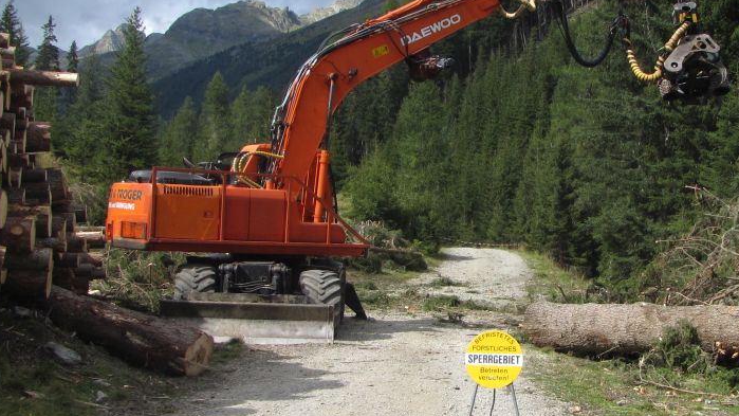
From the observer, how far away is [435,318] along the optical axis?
16.5 m

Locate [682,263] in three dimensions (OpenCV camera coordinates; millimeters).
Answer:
(4649, 818, 13477)

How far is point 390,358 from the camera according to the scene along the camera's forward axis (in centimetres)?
1186

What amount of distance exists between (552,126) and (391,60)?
2369 inches

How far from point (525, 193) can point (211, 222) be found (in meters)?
54.6

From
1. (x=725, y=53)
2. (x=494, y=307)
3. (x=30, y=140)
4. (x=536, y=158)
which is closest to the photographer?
(x=30, y=140)

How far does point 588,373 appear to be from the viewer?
37.2 ft

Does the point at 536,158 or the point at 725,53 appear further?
the point at 536,158

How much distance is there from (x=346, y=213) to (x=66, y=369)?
3005 cm

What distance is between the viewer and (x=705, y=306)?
11.2 m

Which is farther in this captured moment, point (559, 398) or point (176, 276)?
point (176, 276)

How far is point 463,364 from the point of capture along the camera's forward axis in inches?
455

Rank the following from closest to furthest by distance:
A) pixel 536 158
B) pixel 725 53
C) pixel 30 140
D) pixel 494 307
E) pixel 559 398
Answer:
pixel 559 398, pixel 30 140, pixel 494 307, pixel 725 53, pixel 536 158

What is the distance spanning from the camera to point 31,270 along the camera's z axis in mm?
9517

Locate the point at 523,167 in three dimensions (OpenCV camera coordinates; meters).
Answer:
(12.31, -3.21, 73.59)

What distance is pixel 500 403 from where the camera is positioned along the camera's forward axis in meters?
9.47

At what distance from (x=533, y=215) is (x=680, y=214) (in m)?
33.3

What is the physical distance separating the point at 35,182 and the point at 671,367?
813 centimetres

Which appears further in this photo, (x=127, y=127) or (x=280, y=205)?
(x=127, y=127)

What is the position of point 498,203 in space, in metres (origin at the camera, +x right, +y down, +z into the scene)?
(10.37, -0.34, 74.33)

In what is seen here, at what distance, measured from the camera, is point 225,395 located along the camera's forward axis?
9.57m

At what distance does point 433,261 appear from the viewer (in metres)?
35.9

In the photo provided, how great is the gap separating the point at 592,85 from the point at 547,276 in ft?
24.5
